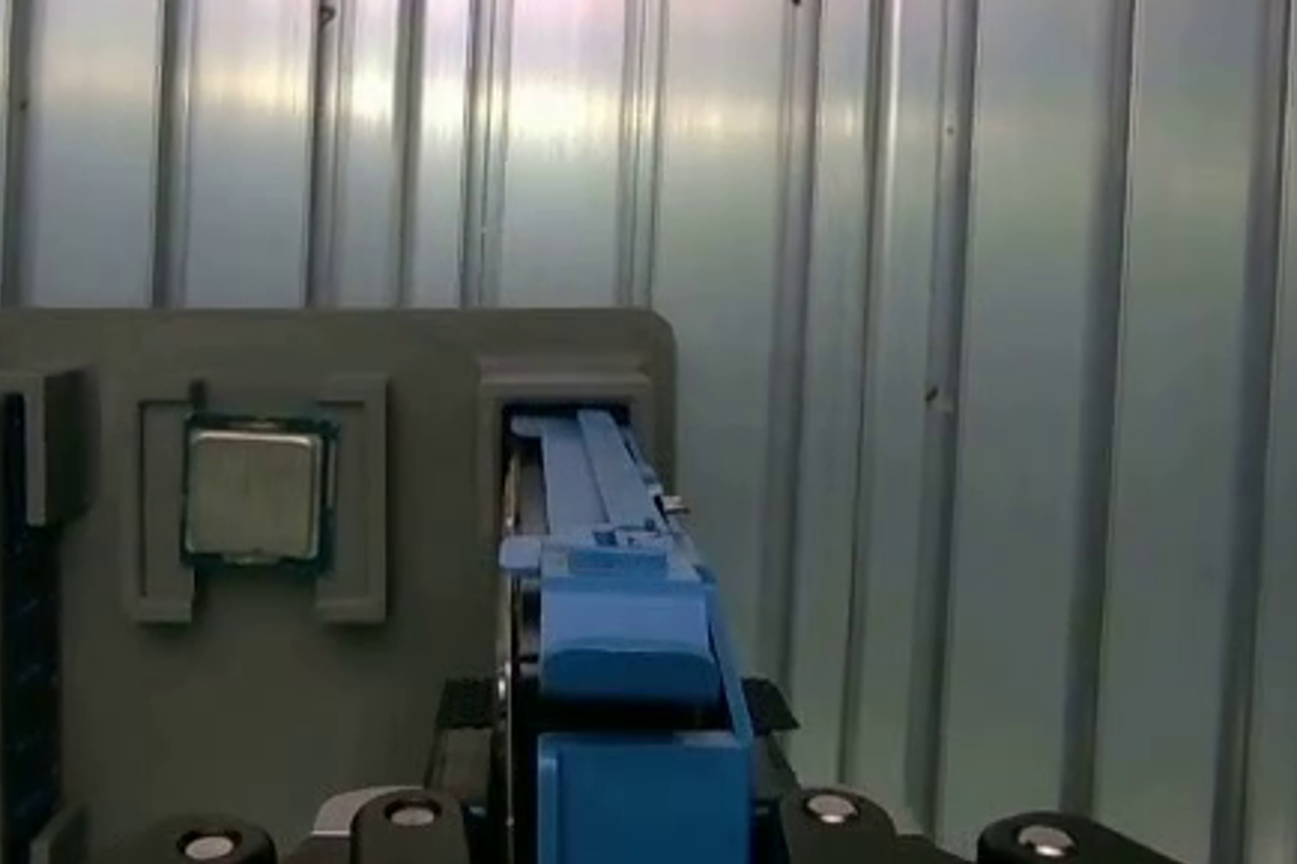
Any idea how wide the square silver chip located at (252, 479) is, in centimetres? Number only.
3.4
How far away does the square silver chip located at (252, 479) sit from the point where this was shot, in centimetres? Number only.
28.3
